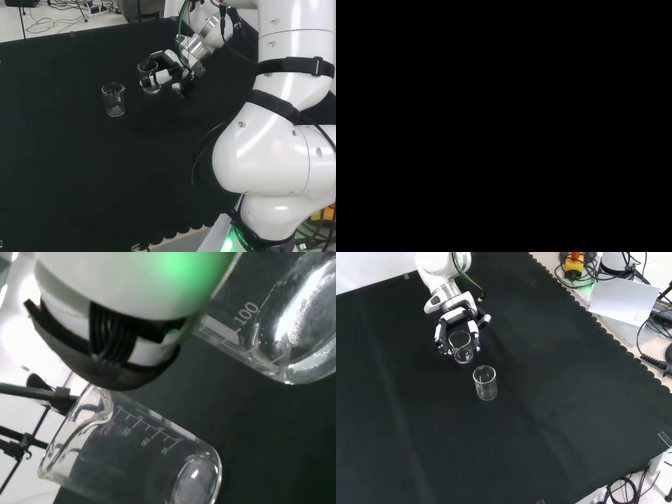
How far does the camera sit from the point at <84, 490>? Report lengths in metres.
=> 0.181 meters
Next: the point at <263, 406> or the point at <20, 276>, which is closer to the camera?
=> The point at <263, 406>
Which one's further back, the point at <200, 449> or the point at <2, 376>?
=> The point at <2, 376>
Work out how far the point at <197, 440> is from the camera's viewpoint. Report lengths in metres.
=> 0.214 meters
For this image, determine the depth of the point at <89, 490>. Report lengths in metres.
=> 0.181 meters
